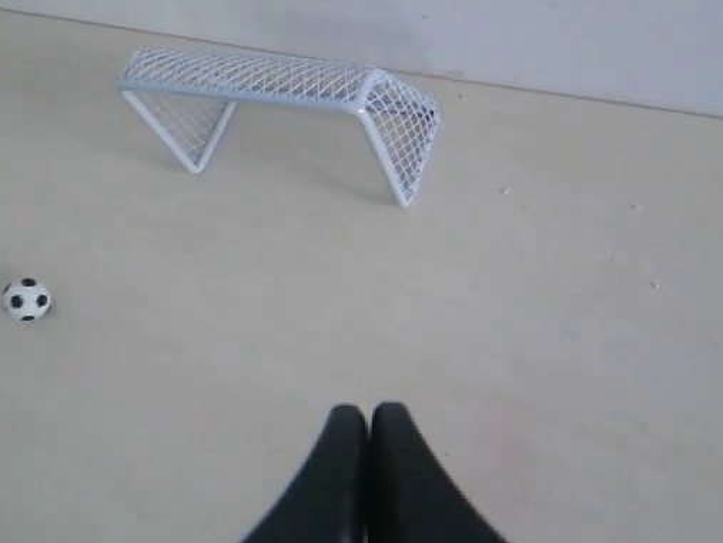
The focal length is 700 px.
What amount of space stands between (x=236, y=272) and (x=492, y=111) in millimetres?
239

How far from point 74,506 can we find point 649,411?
1.296 ft

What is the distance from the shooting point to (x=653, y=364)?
432 mm

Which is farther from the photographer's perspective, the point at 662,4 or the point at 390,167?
the point at 390,167

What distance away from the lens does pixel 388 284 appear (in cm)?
51.2

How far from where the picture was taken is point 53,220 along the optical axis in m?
0.65

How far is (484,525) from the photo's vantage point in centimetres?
8.1

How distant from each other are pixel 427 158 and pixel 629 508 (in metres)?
0.29

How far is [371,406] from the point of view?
475 millimetres

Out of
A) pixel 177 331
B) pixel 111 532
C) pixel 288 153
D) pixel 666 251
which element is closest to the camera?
pixel 666 251

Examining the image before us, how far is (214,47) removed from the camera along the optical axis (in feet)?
2.24

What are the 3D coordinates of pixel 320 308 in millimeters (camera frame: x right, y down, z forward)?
(-31, 27, 520)

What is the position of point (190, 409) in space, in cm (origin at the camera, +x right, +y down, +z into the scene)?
(-12.4, 10.1, 51.6)

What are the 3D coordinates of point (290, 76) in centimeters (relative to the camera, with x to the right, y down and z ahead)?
(-4.7, -12.9, 46.4)

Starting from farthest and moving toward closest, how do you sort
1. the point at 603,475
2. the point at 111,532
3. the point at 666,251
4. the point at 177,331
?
the point at 177,331, the point at 111,532, the point at 666,251, the point at 603,475

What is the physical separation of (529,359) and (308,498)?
38.9 centimetres

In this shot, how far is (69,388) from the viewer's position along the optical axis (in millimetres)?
556

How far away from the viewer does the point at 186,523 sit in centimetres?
47.8

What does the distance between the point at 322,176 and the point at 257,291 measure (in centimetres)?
11.0

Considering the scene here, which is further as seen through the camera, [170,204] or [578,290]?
[170,204]

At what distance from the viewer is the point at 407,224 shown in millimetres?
529

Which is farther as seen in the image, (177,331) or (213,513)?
(177,331)
